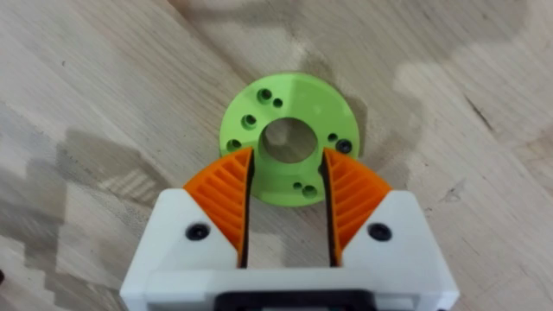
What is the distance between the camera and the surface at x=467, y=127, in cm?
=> 20.4 centimeters
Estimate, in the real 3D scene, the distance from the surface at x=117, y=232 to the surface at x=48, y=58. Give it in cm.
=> 13.9 centimeters
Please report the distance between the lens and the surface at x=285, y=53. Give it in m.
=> 0.199 meters
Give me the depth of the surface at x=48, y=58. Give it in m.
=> 0.214 meters
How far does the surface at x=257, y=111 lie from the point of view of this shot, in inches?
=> 7.5 inches
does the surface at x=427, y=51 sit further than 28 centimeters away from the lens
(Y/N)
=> N
